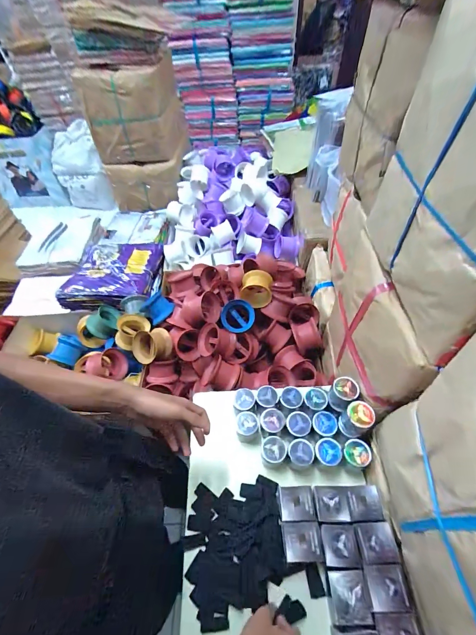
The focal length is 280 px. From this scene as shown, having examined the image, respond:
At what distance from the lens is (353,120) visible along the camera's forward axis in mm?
788

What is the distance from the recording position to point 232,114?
2.368m

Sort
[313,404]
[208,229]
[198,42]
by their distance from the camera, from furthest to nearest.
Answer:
1. [198,42]
2. [208,229]
3. [313,404]

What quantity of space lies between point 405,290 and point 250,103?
2484 mm

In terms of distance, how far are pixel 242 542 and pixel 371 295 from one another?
560 mm

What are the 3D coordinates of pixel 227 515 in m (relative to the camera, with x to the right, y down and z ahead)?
(-0.022, 0.418, 0.599)

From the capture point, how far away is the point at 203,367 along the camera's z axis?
3.174ft

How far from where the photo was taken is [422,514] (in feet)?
1.350

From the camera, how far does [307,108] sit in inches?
92.56

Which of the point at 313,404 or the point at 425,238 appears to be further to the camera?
the point at 313,404

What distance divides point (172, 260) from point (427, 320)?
3.660 feet

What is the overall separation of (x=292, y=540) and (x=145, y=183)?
65.49 inches

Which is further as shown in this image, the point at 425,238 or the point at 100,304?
the point at 100,304

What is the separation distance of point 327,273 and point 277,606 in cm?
96.2

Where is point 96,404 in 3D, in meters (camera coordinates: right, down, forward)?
(-0.224, 0.137, 0.448)

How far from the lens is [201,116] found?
7.757 feet

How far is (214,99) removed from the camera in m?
2.354

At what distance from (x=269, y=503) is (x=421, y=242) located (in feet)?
1.905

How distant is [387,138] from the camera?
0.592 m

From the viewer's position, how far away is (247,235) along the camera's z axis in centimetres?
131.3

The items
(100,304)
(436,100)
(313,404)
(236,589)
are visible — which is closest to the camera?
(436,100)

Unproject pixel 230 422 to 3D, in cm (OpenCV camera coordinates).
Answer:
(-2.0, 26.7, 72.2)

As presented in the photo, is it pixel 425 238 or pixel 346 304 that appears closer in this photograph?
pixel 425 238
